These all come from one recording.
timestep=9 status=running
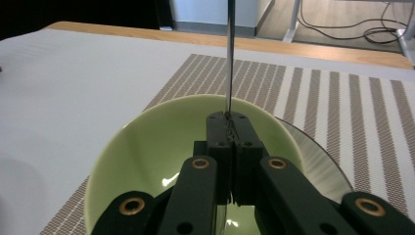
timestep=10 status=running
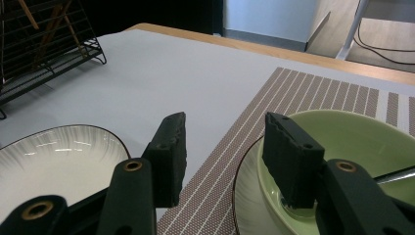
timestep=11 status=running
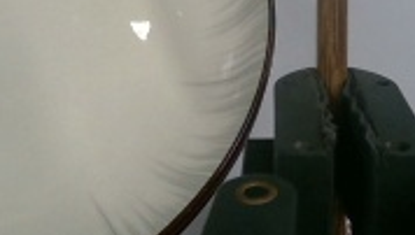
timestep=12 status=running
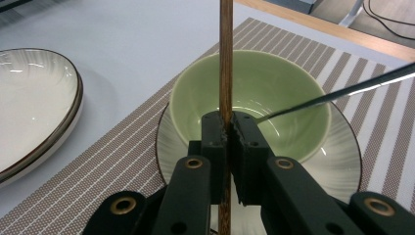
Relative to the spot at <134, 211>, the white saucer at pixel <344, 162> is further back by 13.5 cm.
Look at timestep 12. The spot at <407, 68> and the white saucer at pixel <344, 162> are 9.0 cm apart.
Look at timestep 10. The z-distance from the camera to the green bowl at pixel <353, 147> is 18.1 cm.
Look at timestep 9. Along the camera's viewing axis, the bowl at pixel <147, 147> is 16.1 cm out.
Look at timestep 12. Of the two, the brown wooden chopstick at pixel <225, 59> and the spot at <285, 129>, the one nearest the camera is the brown wooden chopstick at pixel <225, 59>.
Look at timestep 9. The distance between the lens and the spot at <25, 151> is 23.8 cm.
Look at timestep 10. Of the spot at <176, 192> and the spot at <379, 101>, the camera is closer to the spot at <176, 192>.
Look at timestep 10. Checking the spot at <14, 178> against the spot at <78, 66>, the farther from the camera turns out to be the spot at <78, 66>.
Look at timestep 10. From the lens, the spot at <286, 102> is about 30.5 cm away.
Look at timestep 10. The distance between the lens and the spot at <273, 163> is 9.0 cm.
